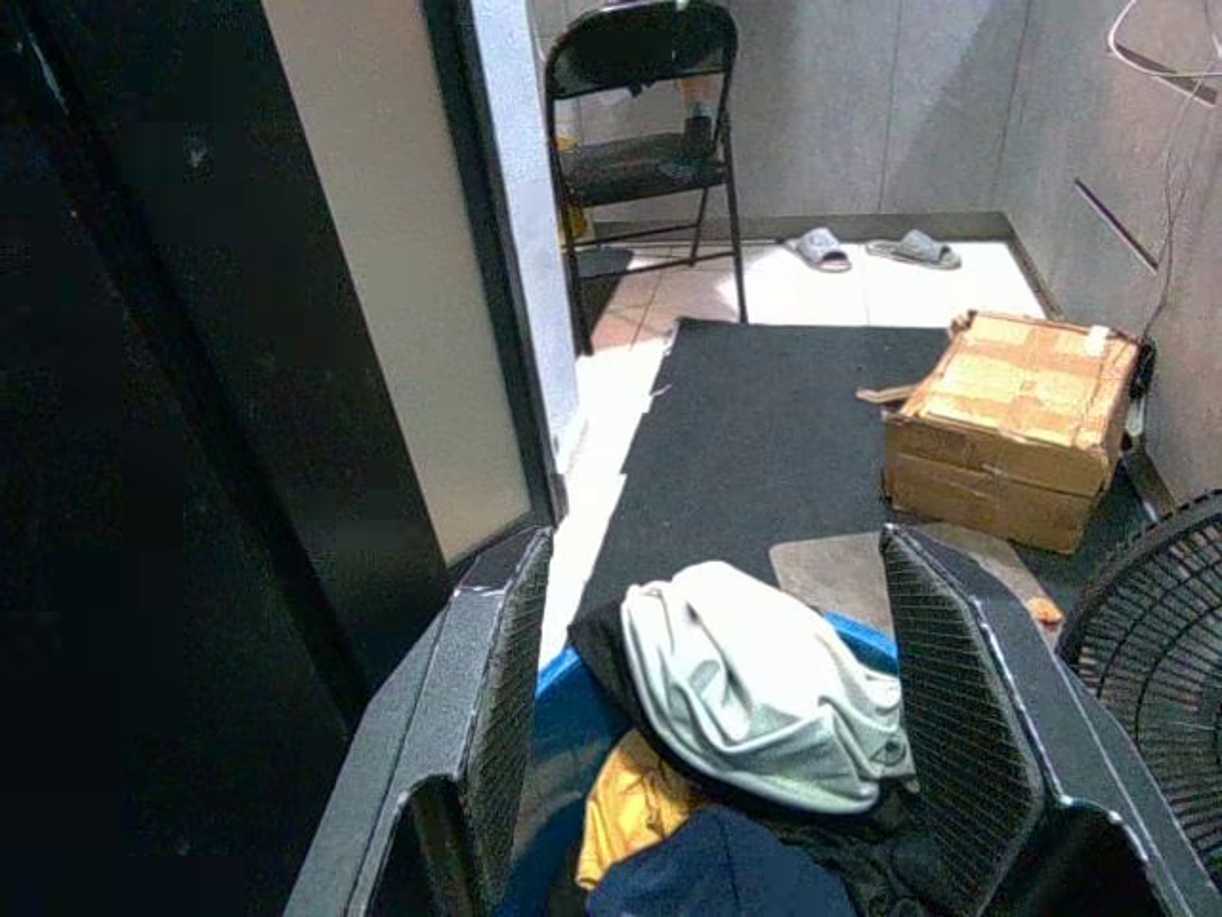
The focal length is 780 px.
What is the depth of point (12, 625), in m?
0.19
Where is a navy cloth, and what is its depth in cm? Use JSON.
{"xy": [722, 864], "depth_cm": 44.0}
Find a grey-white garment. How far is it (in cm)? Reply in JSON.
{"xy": [753, 686], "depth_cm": 43.1}
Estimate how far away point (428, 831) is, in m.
0.07
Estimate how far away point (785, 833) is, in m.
0.47
